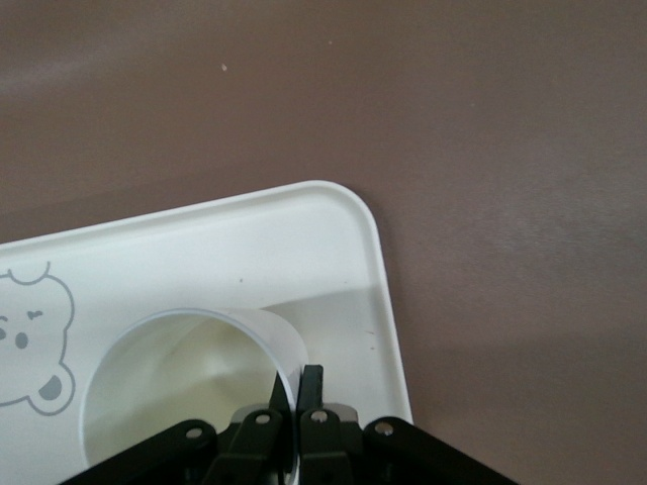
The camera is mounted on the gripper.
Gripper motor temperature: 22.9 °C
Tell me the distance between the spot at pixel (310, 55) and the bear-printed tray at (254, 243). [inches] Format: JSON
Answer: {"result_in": 4.5}
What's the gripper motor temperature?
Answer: 22.9 °C
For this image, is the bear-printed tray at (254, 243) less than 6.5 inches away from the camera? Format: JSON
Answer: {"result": false}
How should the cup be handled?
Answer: Grip the rim gently, keep it upright
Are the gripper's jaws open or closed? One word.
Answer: Closed
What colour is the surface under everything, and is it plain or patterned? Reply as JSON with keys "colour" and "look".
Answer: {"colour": "brown", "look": "plain"}
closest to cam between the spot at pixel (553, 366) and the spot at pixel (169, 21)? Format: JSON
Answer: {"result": "spot at pixel (553, 366)"}
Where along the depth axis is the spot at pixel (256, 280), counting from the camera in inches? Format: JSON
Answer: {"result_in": 8.6}
